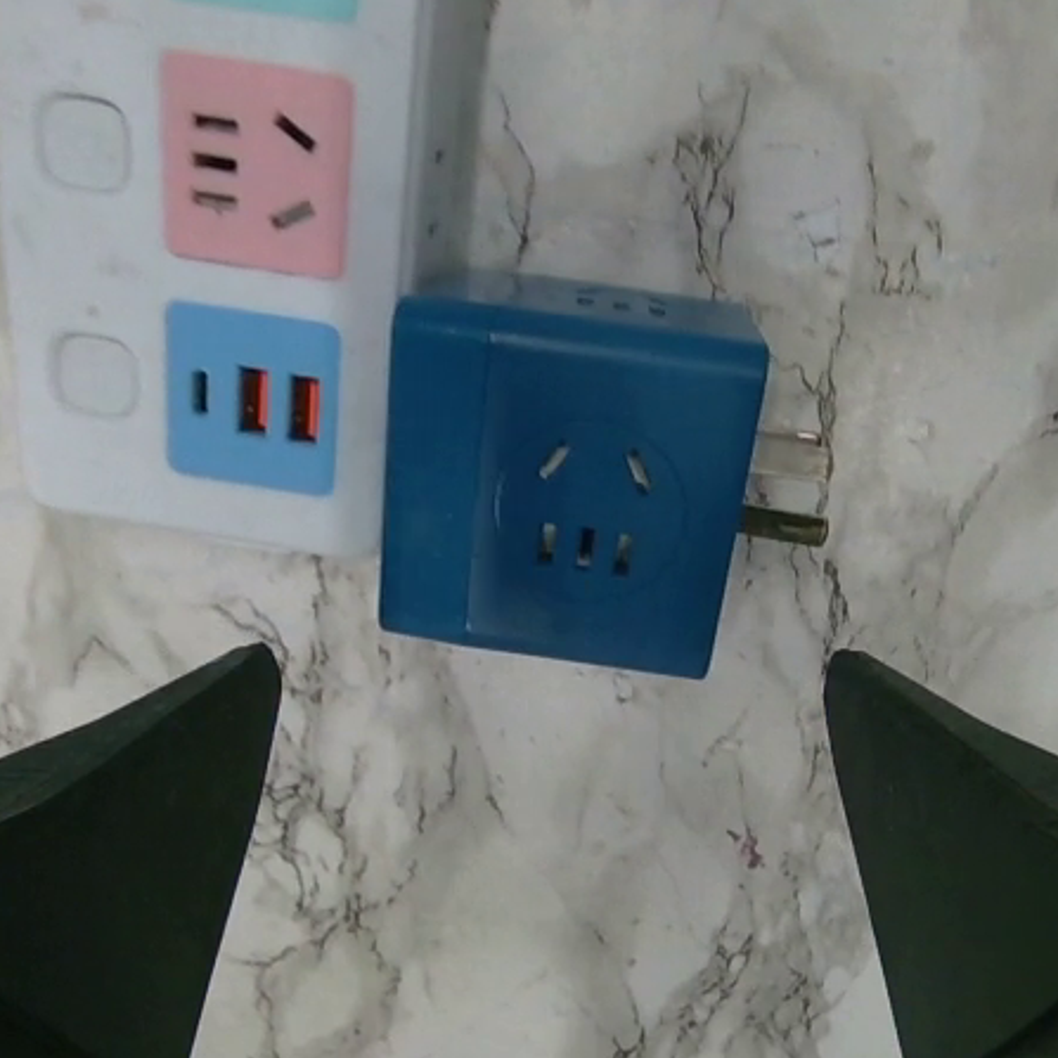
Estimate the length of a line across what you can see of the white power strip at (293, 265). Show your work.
Real span ~ 8.3 cm
Edges: (8, 265), (453, 265)
Span in pixels = 453 - 8 = 445 px
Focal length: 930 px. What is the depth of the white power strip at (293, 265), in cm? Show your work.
Depth = focal length * real span / span in pixels = 930 * 8.3 / 445 = 17.3 cm
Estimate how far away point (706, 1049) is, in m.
0.274
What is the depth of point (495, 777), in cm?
24.3
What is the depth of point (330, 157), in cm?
16.1
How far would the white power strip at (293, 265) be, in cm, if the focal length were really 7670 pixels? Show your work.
Depth = focal length * real span / span in pixels = 7670 * 8.3 / 445 = 143.1 cm
